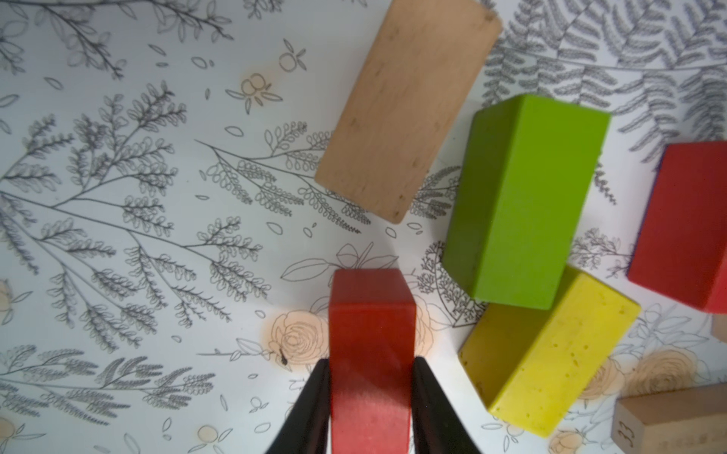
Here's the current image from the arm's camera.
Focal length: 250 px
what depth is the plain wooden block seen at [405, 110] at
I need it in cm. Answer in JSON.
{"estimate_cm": 7.1}
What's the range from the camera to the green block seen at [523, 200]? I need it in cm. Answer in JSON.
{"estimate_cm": 7.9}
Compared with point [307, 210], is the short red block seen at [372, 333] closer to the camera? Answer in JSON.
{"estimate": true}
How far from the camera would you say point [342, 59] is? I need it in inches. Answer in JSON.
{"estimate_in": 3.7}
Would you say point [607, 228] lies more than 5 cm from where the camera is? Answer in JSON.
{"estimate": true}
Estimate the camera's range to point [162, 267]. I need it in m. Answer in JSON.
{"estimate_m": 0.105}
